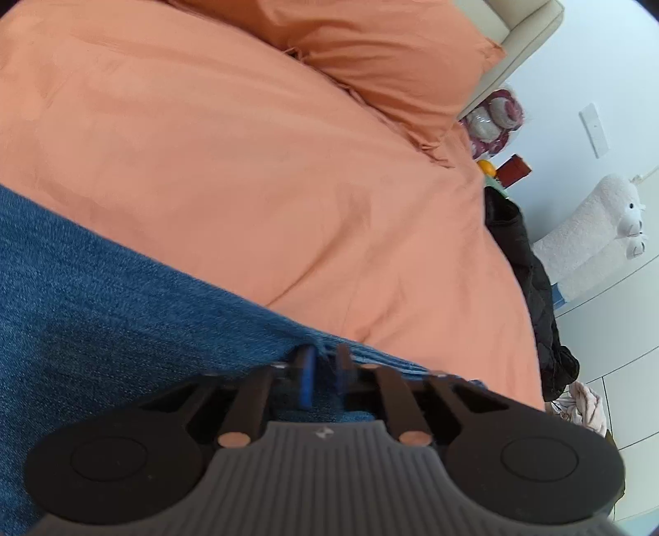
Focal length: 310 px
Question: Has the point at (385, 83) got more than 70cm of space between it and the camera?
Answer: No

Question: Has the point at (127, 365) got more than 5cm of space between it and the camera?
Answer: Yes

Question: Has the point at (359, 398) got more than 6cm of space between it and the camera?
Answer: Yes

